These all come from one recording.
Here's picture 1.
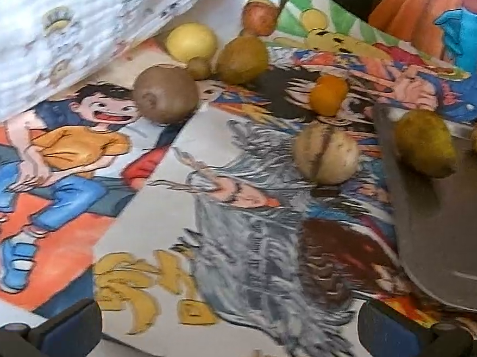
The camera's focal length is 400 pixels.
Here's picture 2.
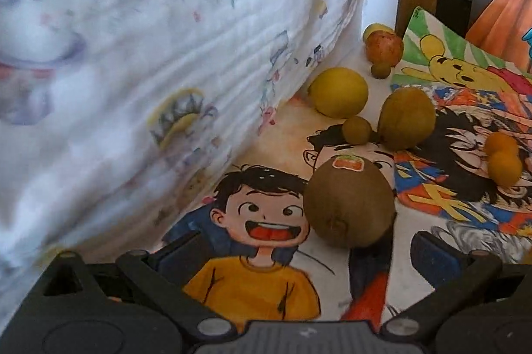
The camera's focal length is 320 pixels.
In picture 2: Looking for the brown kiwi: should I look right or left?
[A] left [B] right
B
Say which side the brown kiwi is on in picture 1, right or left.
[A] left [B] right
A
